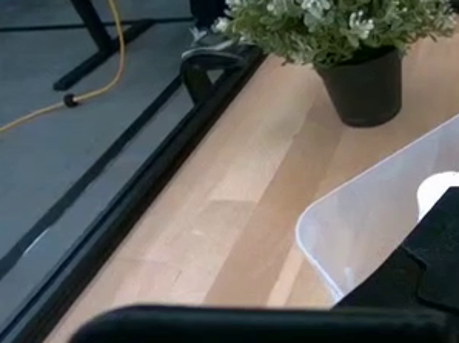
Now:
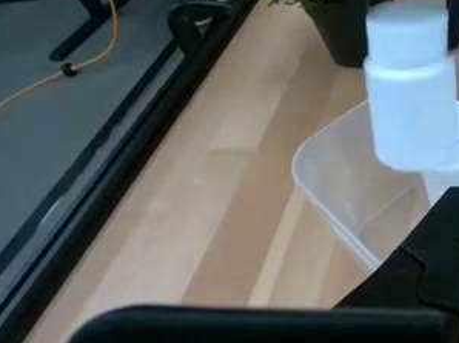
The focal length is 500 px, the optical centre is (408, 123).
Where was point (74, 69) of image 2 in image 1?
[76, 101]
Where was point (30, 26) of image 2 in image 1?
[37, 55]
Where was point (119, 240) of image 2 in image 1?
[113, 288]
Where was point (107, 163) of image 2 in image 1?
[109, 208]
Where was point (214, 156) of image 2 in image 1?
[216, 207]
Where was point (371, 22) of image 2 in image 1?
moved
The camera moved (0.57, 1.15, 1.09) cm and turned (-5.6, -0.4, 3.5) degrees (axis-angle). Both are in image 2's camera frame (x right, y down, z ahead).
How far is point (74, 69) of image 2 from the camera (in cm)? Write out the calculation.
Match in image 1: (76, 101)
Lens distortion: small
Without the rotation = (76, 101) rotated by (5.6, 0.4, -3.5) degrees = (76, 72)
Parallax in y = 72 - 69 = 3 px, too small to triangulate
Depth ≈ 225.4 cm
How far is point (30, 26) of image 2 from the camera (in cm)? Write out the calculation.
Match in image 1: (37, 55)
Lens distortion: too large to triangulate
Depth ≈ 270.0 cm
